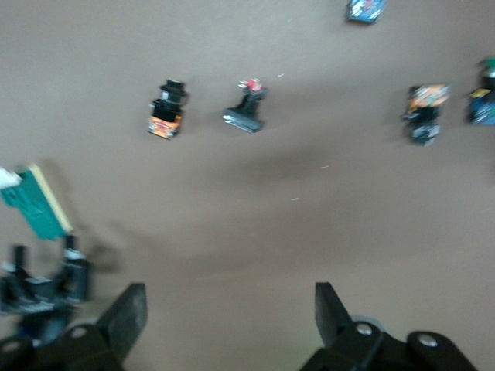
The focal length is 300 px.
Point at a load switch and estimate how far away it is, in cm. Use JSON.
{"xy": [35, 203], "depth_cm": 46.9}
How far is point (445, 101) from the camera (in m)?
0.396
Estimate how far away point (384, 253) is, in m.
0.498
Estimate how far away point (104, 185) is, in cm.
48.2
